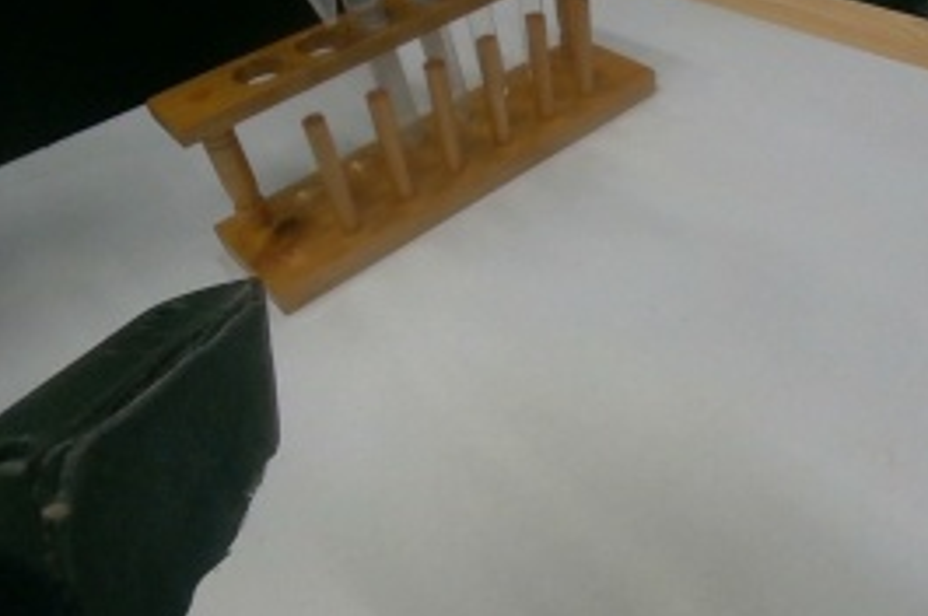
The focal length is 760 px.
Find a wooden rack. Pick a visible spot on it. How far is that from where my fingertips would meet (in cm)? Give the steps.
Where the fingertips would meet: at (626, 309), depth ≈ 11.2 cm
Wooden rack: at (313, 232), depth ≈ 35.2 cm
Forward = object depth - fingertip depth = 35.2 - 11.2 = 24.0 cm
Right of the fingertips ≈ -12.6 cm
Down from the fingertips ≈ -2.1 cm
Total distance = √(forward² + right² + down²) = √(24.0² + (-12.6)² + (-2.1)²) = 27.2 cm
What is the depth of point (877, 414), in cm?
27.0
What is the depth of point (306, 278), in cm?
33.1
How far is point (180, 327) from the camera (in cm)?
7.5
